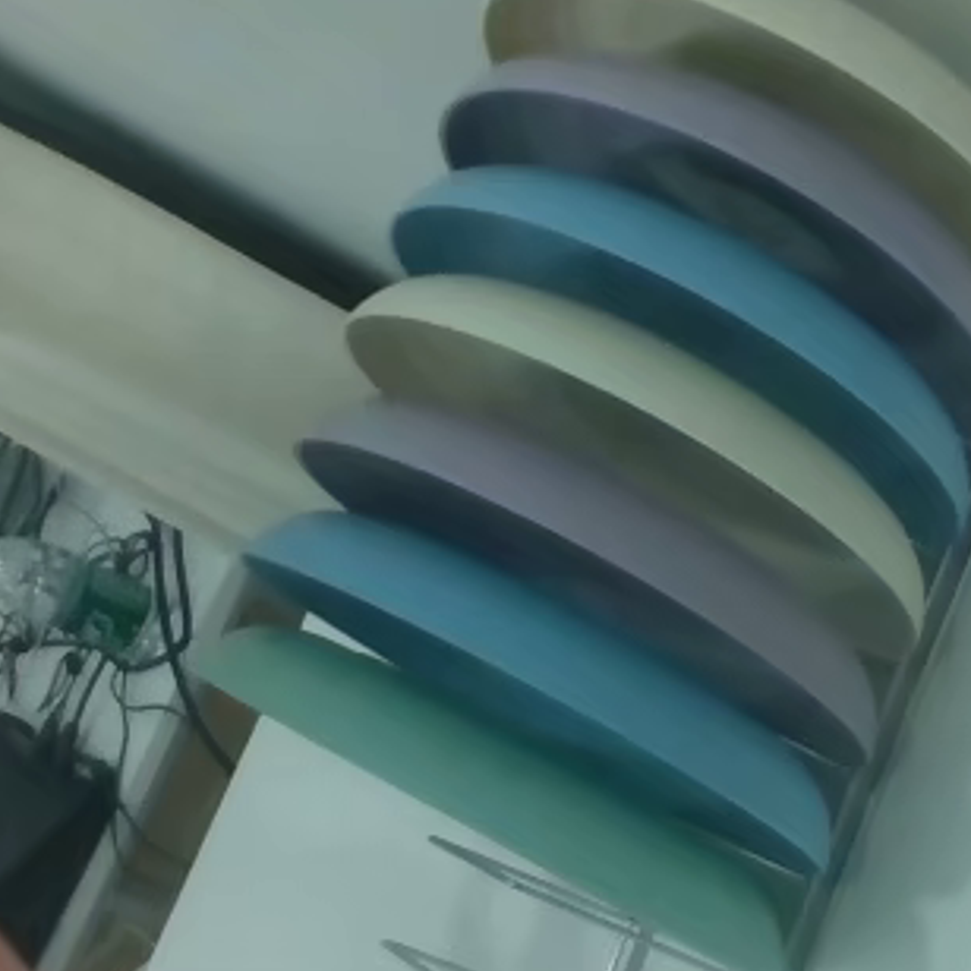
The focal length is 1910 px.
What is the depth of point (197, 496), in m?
1.091
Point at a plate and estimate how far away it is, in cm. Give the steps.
Location: (584, 241)
Edges: (444, 180), (965, 482)
Apparent size = √((965 - 444)² + (482 - 180)²) = 602 px
Real size ≈ 16.6 cm
Distance from the camera = focal length × real size / apparent size = 1910 × 16.6 / 602 = 52.7 cm
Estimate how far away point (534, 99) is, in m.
0.514
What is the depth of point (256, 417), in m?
1.034
